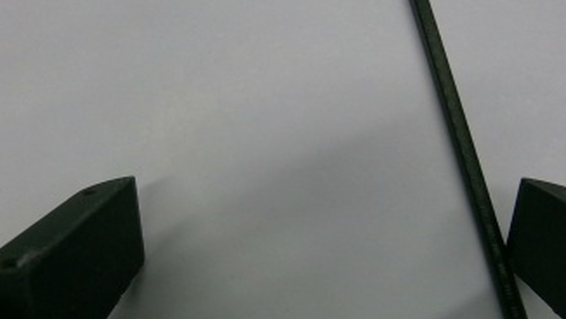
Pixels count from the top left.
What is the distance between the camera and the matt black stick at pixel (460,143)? Depth: 109 millimetres.
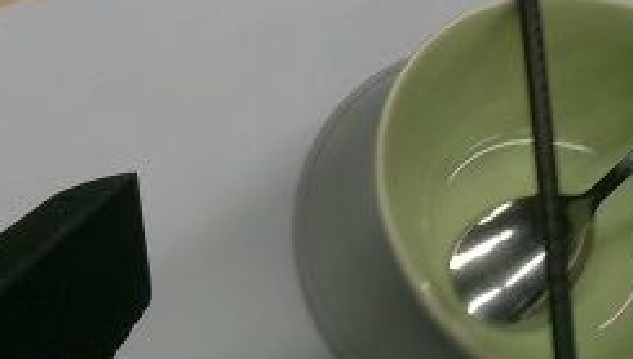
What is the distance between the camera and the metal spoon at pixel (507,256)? Depth: 173 millimetres.
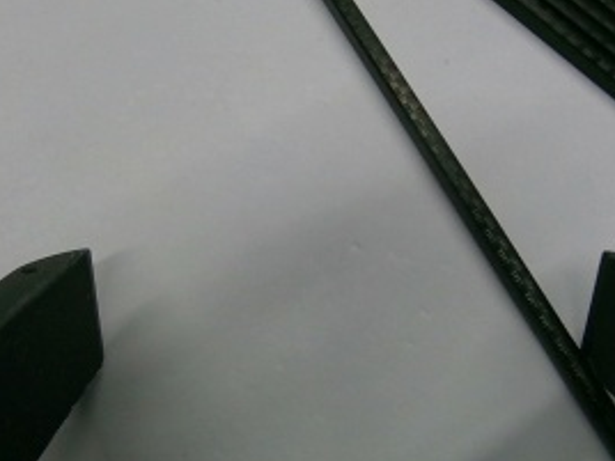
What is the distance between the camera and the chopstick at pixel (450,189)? Depth: 111 millimetres.
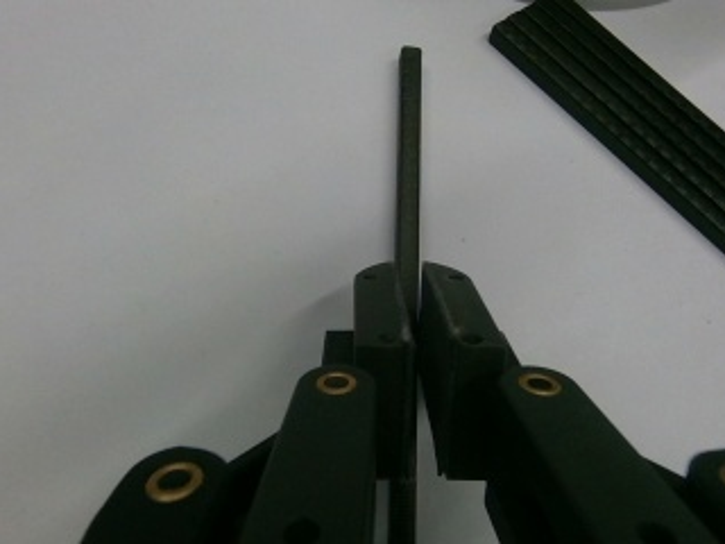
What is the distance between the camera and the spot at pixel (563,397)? Depth: 68 millimetres.
